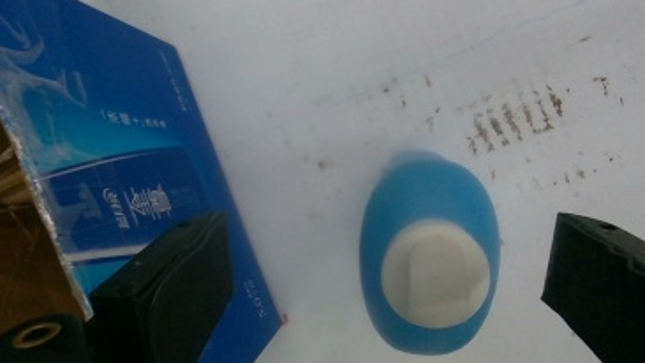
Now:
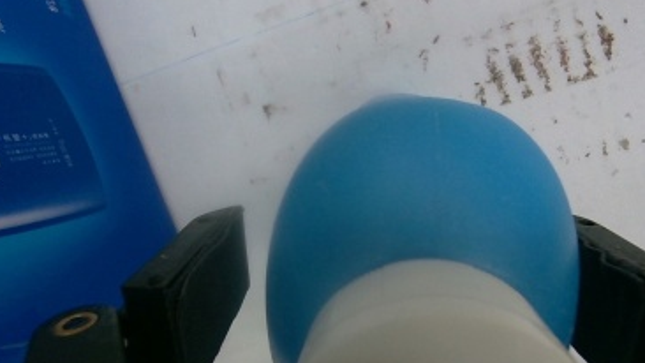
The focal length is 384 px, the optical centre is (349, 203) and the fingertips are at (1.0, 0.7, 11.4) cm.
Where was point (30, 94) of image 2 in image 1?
[179, 164]
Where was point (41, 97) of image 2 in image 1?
[183, 166]
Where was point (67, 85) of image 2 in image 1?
[194, 157]
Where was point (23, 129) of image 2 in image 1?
[178, 186]
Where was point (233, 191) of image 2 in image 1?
[298, 224]
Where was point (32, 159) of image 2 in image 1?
[183, 205]
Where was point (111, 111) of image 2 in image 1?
[215, 172]
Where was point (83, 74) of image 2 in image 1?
[200, 149]
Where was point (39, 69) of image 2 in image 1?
[181, 148]
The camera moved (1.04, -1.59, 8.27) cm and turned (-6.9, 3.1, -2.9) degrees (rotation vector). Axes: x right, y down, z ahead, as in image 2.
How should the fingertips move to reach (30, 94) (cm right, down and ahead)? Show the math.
Same point in image 1: (179, 164)
Lens distortion: small
Without the rotation = (179, 164) rotated by (6.9, -3.1, 2.9) degrees = (153, 105)
Disparity in x = 153 - 30 = 123 px
Pixels from centre = 153 - 349 = -196 px
Depth = (focal length * move right - pixels from centre * move ahead) / disparity = (384 * 1.04 - (-196) * 8.27) / 123 = (399.36 - (-1620.92)) / 123 = 2020.28 / 123 = 16.4 cm
Right of the camera ≈ -13.8 cm
Down from the camera ≈ -4.7 cm
From the fingertips = (right, down, depth) - fingertips = (-13.8, -4.7, 16.4) - (1.0, 0.7, 11.4) = (-14.8, -5.4, 5.0) cm
Between the fingers? no
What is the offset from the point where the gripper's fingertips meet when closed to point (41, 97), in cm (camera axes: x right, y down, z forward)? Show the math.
Same point in image 1: (183, 166)
Lens distortion: small
Without the rotation = (183, 166) rotated by (6.9, -3.1, 2.9) degrees = (157, 108)
Disparity in x = 157 - 41 = 116 px
Pixels from centre = 157 - 349 = -192 px
Depth = (focal length * move right - pixels from centre * move ahead) / disparity = (384 * 1.04 - (-192) * 8.27) / 116 = (399.36 - (-1587.84)) / 116 = 1987.2 / 116 = 17.1 cm
Right of the camera ≈ -13.9 cm
Down from the camera ≈ -4.8 cm
From the fingertips = (right, down, depth) - fingertips = (-13.9, -4.8, 17.1) - (1.0, 0.7, 11.4) = (-14.9, -5.5, 5.7) cm
Between the fingers? no
